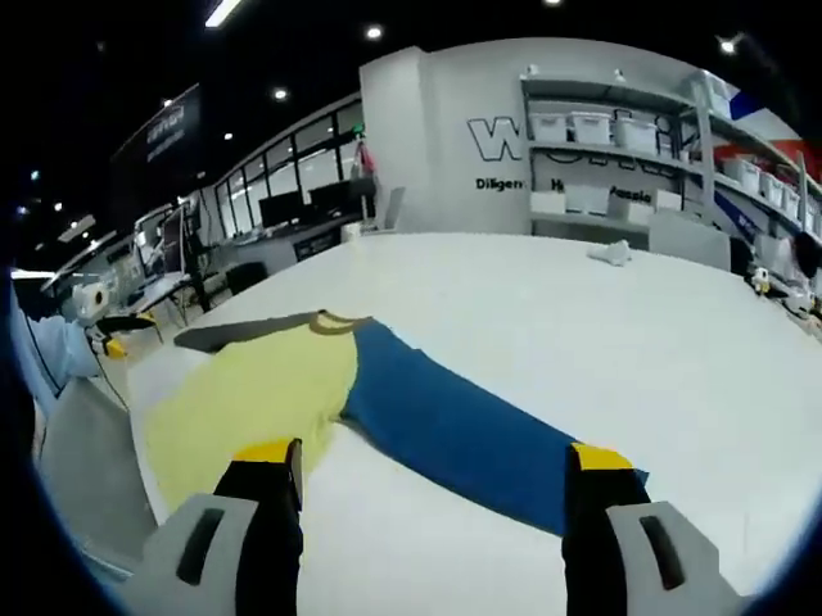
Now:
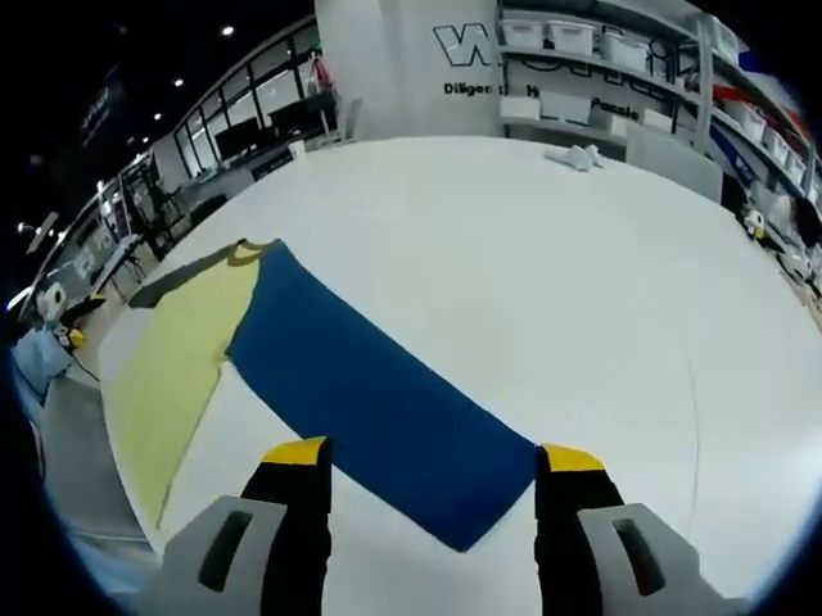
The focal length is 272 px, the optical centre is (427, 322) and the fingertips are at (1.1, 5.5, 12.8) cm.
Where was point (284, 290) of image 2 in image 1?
[395, 365]
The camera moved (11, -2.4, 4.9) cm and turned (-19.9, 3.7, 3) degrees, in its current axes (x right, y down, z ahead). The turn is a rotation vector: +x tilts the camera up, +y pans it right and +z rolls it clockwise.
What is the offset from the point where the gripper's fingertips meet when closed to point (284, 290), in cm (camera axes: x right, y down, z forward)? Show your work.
In image 1: (395, 365)
Lens distortion: too large to triangulate
Depth ≈ 29.3 cm
Right of the camera ≈ -17.2 cm
Down from the camera ≈ -3.9 cm
From the fingertips = (right, down, depth) - fingertips = (-17.2, -3.9, 29.3) - (1.1, 5.5, 12.8) = (-18.3, -9.4, 16.5) cm
Between the fingers? no
